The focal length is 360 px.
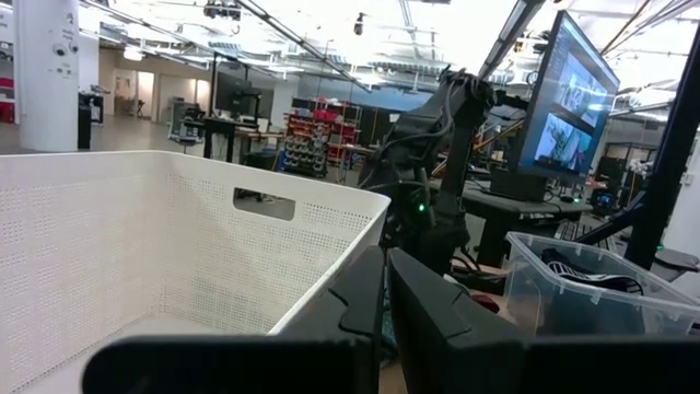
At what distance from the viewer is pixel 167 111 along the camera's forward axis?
5.093 m

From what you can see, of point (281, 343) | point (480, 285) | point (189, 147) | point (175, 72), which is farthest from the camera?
point (175, 72)

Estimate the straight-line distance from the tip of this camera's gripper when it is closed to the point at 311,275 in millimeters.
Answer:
308

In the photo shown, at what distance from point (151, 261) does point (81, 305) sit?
9.1 centimetres

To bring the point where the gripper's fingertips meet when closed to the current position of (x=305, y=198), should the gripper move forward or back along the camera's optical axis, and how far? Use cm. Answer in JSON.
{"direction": "forward", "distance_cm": 29.0}

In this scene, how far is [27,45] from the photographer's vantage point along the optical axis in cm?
330.8

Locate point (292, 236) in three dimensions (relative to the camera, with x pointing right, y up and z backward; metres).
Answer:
(-0.069, -0.042, -0.408)

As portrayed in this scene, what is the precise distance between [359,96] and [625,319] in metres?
5.062

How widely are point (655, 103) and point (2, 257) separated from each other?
221.29 inches

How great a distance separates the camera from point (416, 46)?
16.156 feet

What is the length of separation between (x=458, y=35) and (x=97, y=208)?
5.152 m

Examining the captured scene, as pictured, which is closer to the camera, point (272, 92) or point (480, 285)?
point (480, 285)

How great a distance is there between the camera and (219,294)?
44.0 centimetres

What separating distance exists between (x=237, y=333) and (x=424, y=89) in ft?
16.774

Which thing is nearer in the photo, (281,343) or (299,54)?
(281,343)

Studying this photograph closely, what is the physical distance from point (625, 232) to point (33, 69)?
466.6cm

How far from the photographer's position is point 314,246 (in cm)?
40.1

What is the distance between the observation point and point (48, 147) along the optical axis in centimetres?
352.2

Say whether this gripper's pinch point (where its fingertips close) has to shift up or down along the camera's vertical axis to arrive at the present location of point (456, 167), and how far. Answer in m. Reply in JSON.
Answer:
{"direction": "up", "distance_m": 0.081}

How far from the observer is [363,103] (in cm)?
517.5

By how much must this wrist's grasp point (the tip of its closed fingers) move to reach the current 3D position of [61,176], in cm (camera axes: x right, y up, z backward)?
(-27.3, 4.0, -20.7)

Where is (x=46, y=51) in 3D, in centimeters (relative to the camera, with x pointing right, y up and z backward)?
(-295.0, 142.8, -337.5)

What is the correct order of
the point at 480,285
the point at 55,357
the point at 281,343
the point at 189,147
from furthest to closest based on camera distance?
the point at 189,147, the point at 480,285, the point at 55,357, the point at 281,343

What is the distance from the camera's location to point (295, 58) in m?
5.116

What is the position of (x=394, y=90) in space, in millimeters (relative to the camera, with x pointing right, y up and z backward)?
(598, 1595, -5128)

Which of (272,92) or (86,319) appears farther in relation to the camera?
(272,92)

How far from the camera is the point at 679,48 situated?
390.9cm
